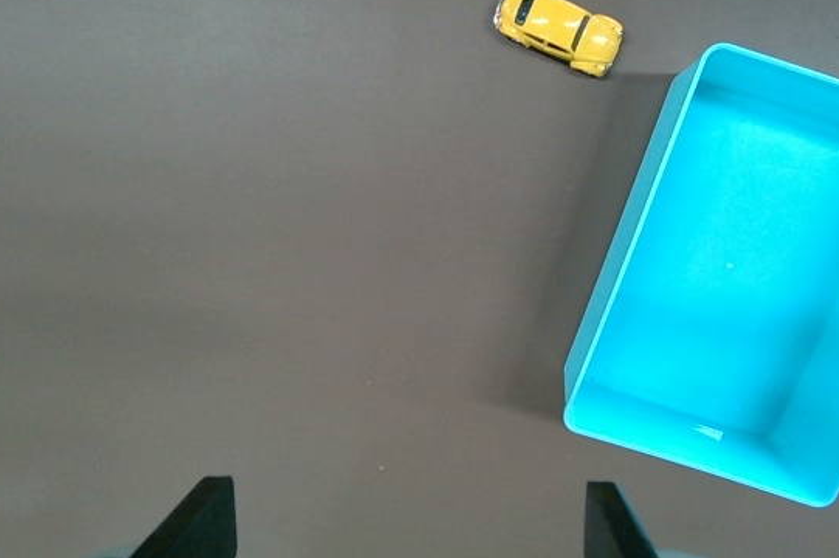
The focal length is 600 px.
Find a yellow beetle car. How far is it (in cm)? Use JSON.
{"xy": [557, 30], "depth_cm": 50.2}
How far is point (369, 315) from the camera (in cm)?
59.7
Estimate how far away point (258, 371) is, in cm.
61.9
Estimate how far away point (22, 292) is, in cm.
61.7
